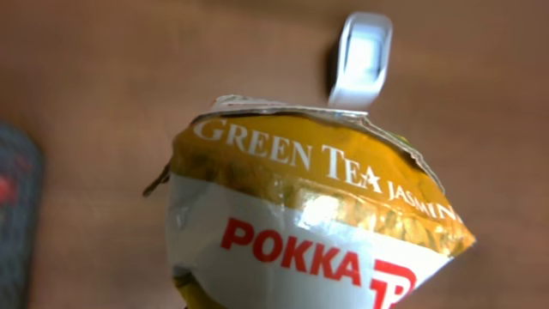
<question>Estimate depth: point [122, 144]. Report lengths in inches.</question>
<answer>17.3</answer>
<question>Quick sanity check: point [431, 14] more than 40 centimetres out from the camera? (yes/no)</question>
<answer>Yes</answer>
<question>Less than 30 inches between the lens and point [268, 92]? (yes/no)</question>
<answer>Yes</answer>
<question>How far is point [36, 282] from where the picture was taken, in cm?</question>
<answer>39.4</answer>
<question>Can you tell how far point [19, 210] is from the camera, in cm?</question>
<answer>37.0</answer>
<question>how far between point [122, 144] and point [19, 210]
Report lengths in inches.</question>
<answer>6.0</answer>
